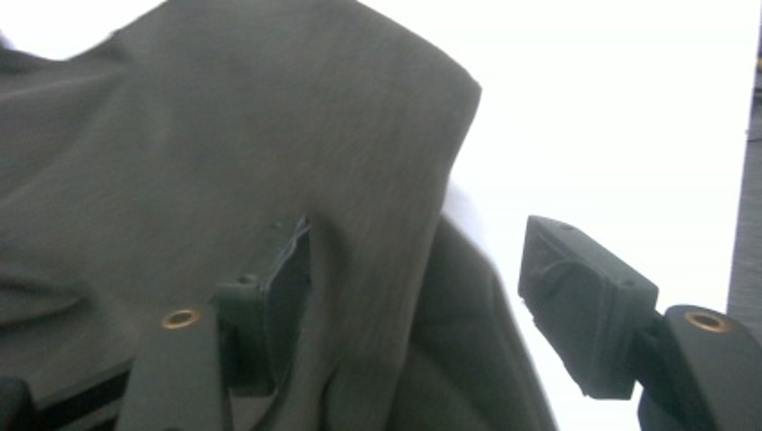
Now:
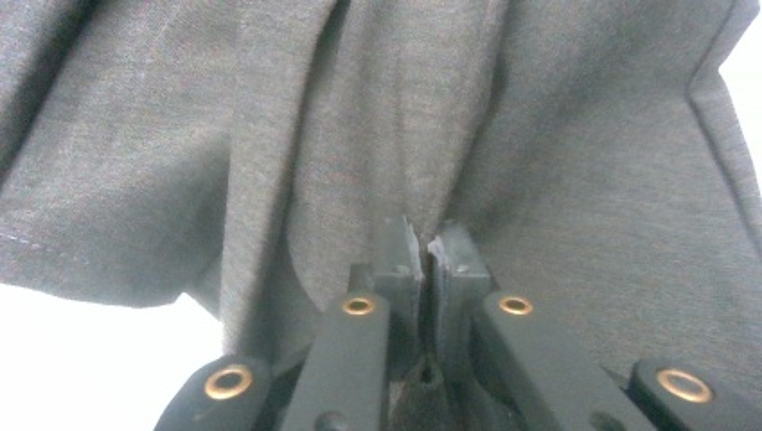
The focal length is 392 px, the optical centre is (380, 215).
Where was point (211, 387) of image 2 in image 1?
on the gripper
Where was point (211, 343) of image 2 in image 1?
out of view
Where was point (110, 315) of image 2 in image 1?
out of view
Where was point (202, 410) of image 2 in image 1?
on the gripper
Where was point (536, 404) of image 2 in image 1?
on the gripper
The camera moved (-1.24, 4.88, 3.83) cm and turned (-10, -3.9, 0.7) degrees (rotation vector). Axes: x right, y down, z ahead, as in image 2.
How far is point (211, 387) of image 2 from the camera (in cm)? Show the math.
In image 1: it moves with the camera, so can't triangulate
Depth ≈ 5.6 cm
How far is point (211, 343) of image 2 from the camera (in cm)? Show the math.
In image 1: out of view, so can't triangulate
Depth ≈ 16.6 cm
